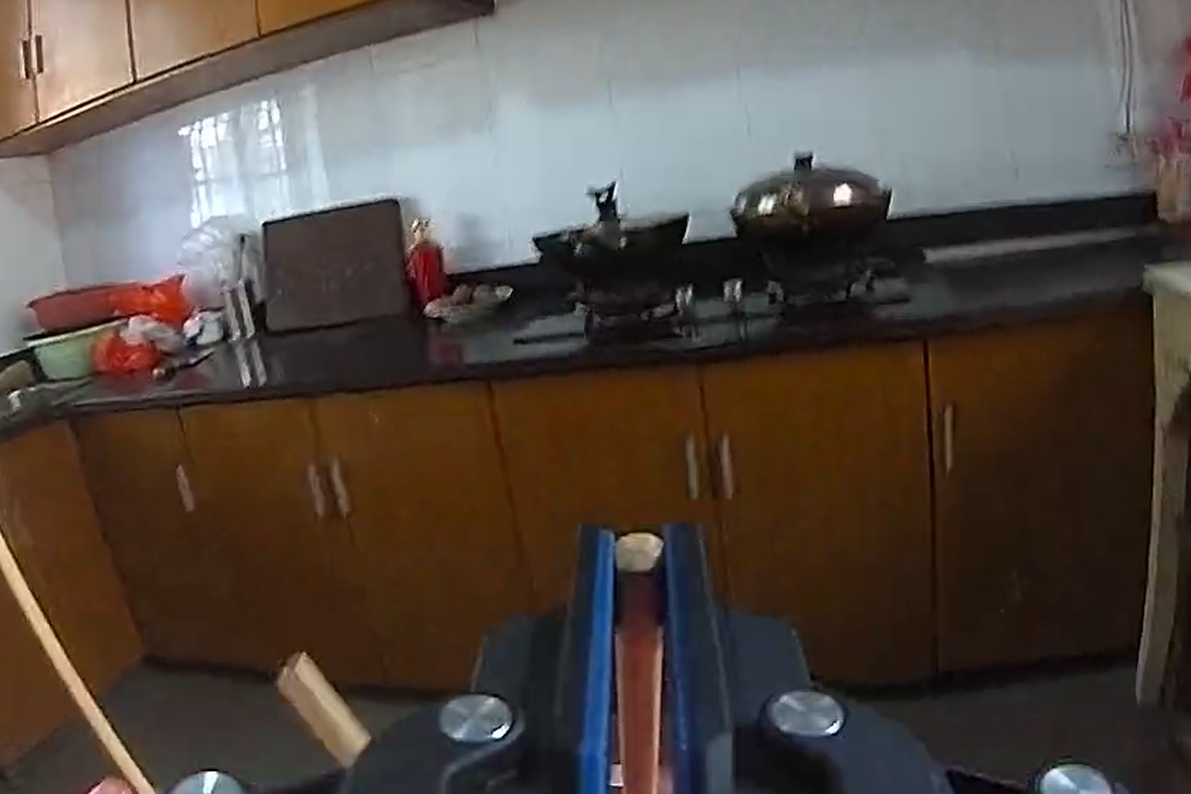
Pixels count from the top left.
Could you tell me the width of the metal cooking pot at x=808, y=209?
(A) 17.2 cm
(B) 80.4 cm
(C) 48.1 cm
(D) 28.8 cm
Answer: (A) 17.2 cm
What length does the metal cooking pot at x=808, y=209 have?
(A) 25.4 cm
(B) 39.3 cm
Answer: (A) 25.4 cm
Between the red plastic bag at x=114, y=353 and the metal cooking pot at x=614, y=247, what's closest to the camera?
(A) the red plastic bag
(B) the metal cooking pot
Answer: (B) the metal cooking pot
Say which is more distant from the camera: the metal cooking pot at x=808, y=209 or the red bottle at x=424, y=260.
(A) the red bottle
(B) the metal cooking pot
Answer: (A) the red bottle
